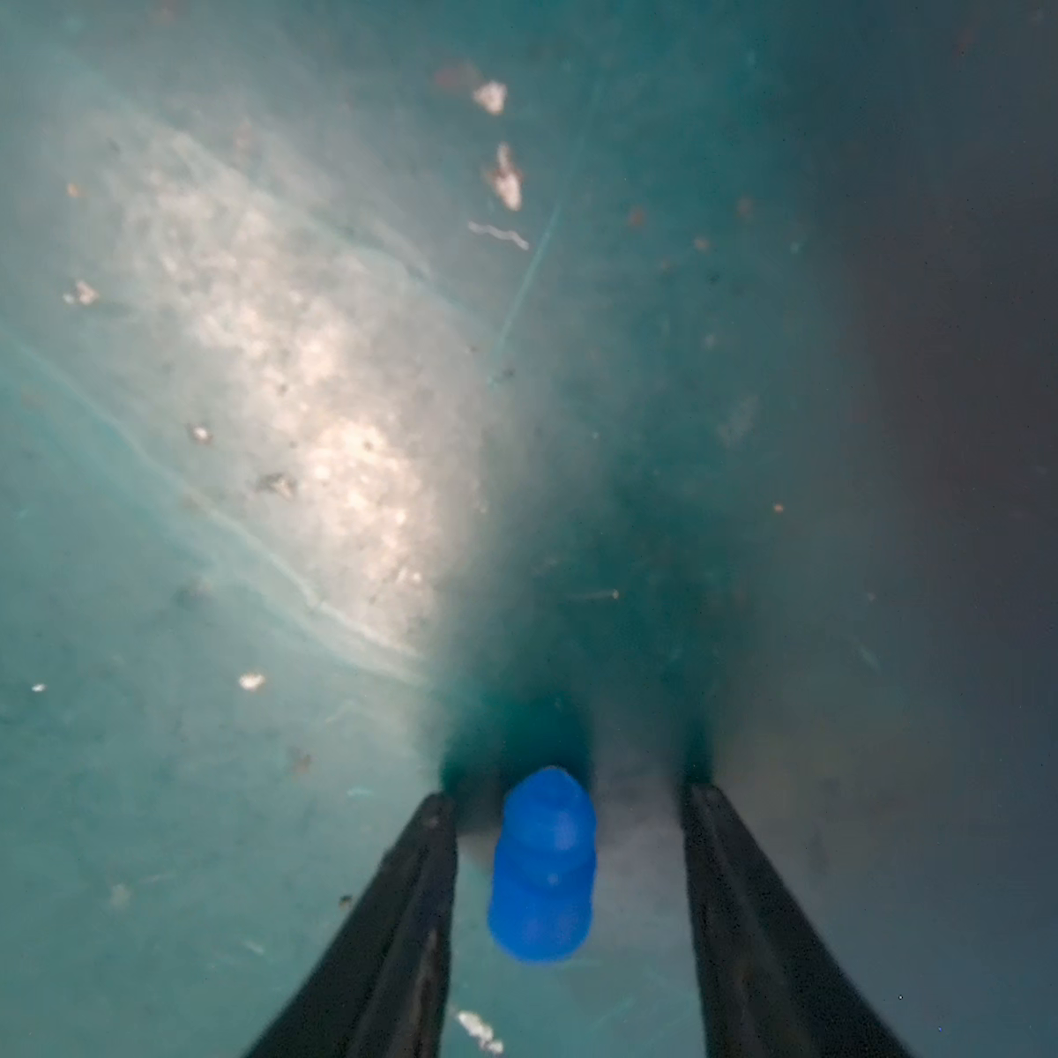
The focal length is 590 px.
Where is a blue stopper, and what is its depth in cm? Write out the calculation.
Position in the image: (548, 850)
Edges: (493, 859), (595, 870)
Size in the image = √((595 - 493)² + (870 - 859)²) = 103 px
Physical size ≈ 1.5 cm
Depth = focal length · physical size / size in the image = 590 · 1.5 / 103 = 8.6 cm
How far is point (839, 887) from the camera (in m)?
0.099
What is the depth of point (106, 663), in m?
0.093
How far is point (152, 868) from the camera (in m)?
0.105
